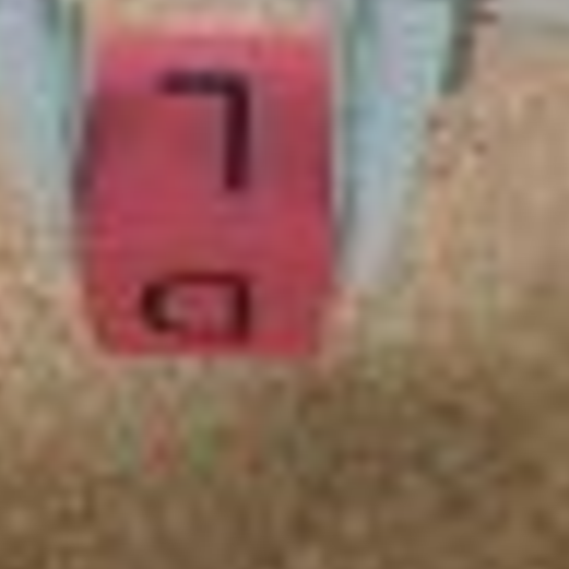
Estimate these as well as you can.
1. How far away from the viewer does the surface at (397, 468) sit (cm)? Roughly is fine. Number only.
24
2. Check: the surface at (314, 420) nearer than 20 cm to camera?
no
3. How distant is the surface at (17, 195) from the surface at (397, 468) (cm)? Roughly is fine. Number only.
11
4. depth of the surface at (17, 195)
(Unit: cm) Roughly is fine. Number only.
28
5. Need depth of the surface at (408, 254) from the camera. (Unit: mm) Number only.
269
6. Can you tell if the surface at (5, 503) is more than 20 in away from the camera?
no
